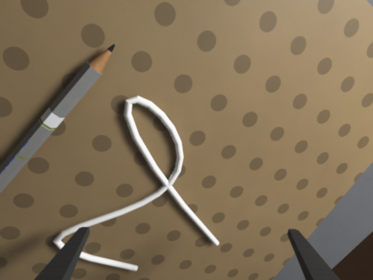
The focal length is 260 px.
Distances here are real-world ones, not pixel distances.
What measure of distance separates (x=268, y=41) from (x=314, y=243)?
18.3cm

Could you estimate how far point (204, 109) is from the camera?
14.2 cm

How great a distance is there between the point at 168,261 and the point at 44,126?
129mm

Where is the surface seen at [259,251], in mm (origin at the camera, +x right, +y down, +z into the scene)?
(59, 90, 210)

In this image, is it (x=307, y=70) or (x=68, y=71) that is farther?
(x=307, y=70)

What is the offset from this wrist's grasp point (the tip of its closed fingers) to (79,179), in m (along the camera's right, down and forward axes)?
(-0.059, -0.026, 0.005)

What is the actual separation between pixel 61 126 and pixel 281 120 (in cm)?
12.3

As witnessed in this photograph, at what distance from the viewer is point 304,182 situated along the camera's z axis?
188 millimetres

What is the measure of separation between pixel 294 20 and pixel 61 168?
0.14 m

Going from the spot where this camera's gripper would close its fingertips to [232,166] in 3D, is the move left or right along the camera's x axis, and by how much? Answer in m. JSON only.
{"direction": "right", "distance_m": 0.028}

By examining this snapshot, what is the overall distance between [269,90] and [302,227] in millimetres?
126

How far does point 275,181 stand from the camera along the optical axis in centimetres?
18.1

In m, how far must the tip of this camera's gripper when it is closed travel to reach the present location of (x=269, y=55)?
0.10

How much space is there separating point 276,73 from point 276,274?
0.18m

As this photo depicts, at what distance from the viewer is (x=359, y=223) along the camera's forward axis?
0.762 feet

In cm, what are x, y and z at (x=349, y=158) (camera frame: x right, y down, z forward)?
(11.8, 1.3, 19.0)

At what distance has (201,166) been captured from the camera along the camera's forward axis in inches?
6.24

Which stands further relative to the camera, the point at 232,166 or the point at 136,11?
the point at 232,166

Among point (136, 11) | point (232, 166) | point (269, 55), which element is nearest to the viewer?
point (136, 11)

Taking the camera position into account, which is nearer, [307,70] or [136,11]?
[136,11]

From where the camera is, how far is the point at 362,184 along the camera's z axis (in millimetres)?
208

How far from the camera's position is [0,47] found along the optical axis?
0.348ft

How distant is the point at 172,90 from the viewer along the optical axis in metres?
0.13

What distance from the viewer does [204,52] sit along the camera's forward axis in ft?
0.42

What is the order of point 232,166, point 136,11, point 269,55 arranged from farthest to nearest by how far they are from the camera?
point 232,166
point 269,55
point 136,11

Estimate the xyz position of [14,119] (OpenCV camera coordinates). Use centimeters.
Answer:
(-7.9, -0.9, 11.9)
